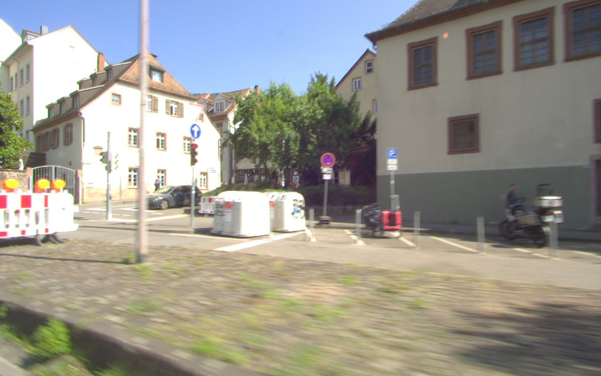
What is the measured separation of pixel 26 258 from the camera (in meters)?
5.99

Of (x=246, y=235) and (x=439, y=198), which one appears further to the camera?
(x=439, y=198)

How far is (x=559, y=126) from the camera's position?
46.7 feet

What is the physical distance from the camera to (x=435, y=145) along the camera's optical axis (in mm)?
17232

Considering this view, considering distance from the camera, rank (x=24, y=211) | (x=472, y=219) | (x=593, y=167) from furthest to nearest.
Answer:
(x=472, y=219) → (x=593, y=167) → (x=24, y=211)

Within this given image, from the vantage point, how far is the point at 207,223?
15.6 m

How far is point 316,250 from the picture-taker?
9873 mm

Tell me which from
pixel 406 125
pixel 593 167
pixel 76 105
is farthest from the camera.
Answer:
pixel 76 105

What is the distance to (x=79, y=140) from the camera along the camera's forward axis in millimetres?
27629

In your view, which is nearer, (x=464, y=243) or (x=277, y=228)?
(x=464, y=243)

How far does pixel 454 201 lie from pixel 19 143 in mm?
30394

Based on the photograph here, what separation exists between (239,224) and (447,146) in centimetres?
1080

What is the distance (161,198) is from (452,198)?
17.0 meters

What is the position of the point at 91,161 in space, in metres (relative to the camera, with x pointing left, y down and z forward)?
(15.71, -1.93, 27.36)

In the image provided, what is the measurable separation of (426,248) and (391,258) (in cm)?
244

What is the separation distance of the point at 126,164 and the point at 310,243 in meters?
23.4

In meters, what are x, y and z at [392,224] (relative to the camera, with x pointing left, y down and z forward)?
(-3.37, 1.29, 12.82)

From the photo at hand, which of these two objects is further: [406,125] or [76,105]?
[76,105]

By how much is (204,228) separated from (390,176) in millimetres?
9982

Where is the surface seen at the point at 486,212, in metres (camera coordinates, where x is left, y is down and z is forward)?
(-8.42, 1.07, 15.74)

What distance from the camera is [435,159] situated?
56.5 feet

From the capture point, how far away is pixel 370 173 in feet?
70.5

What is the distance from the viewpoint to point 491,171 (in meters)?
15.7
